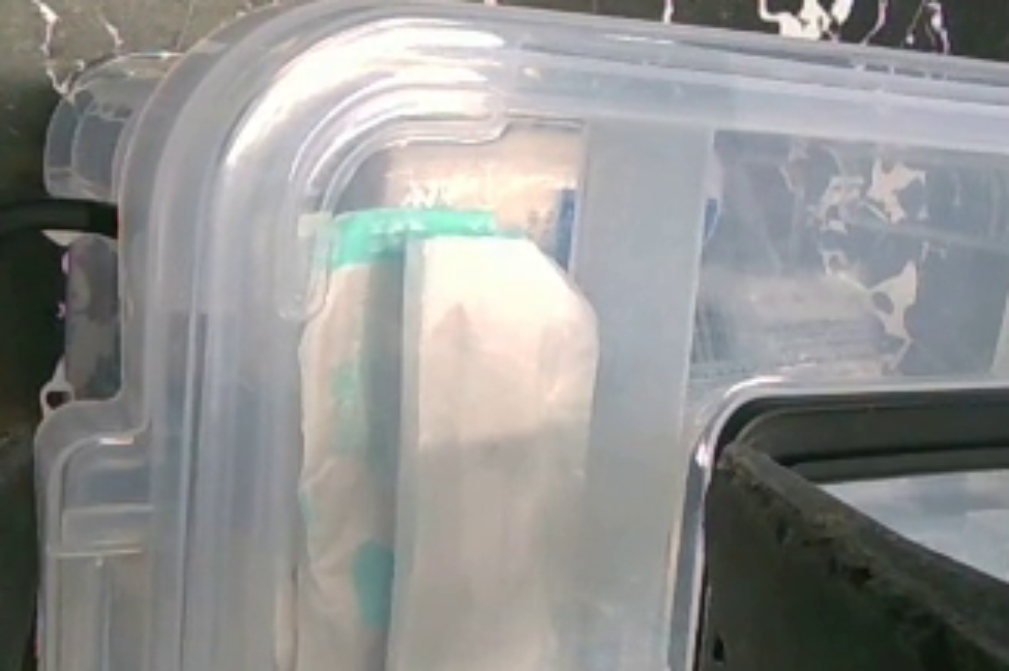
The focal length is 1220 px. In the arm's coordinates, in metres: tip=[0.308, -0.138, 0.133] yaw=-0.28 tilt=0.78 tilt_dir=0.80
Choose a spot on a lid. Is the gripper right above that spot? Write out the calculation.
Lid: pixel (464, 265)
Going straight down, the gripper lands at: (362, 462)
Error right in the picture ≈ 0.013 m
Error up in the picture ≈ 0.024 m
Picture right, in the arm's axes = (cos(yaw), sin(yaw)) = (cos(-0.28), sin(-0.28)) = (0.961, -0.276)
Picture up, in the arm's axes = (-sin(yaw), cos(yaw)) = (0.276, 0.961)
Move = error right × picture right + error up × picture up = 0.013 × (0.961, -0.276) + 0.024 × (0.276, 0.961) = (0.019, 0.019) m
Goal = tip + move = (0.308, -0.138) + (0.019, 0.019) = (0.327, -0.119) m
Length of the move = √(0.019² + 0.019²) = 0.027 m
Lined up (within 0.02 m)? 0.027 ≥ 0.02, so no
